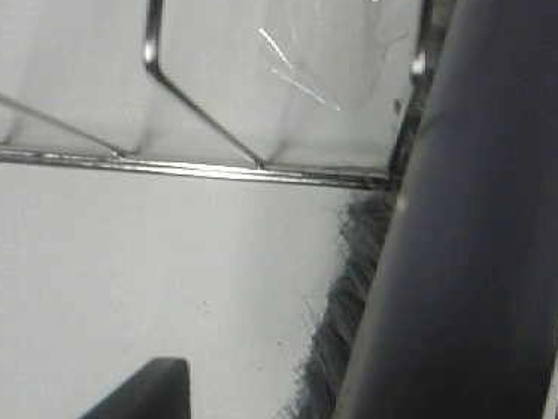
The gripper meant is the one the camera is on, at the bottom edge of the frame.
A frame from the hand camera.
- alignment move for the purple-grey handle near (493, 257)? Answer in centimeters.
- right 1.7 cm / up 2.8 cm
